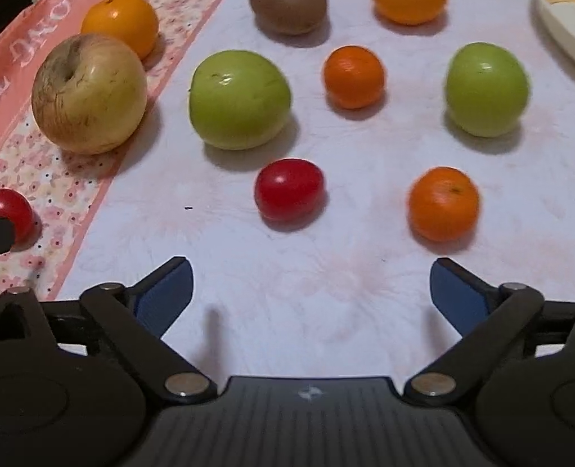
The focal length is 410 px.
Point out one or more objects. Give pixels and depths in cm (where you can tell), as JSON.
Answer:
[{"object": "table", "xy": [556, 268], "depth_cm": 18.7}, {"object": "kiwi", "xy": [287, 0], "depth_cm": 24.7}, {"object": "pink floral band", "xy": [38, 178]}]

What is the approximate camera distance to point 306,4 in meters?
0.248

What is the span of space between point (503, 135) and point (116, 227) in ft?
0.757

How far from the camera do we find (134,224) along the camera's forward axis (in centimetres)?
21.6

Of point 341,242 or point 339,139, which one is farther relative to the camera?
point 339,139

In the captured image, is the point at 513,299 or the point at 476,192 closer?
the point at 513,299

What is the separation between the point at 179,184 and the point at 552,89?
256 millimetres

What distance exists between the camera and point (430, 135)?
230mm

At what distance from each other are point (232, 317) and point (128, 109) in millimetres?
123

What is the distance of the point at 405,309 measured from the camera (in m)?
0.187

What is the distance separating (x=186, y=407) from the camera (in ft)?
0.186

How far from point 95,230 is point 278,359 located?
0.395ft

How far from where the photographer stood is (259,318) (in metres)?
0.190

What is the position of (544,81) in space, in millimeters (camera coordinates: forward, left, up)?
(244, -184, 102)

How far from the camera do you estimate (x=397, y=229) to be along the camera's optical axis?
0.206 meters

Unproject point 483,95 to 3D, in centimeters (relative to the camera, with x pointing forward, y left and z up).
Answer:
(19.6, -10.3, 7.0)

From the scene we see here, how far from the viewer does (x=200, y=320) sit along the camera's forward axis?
0.628 ft
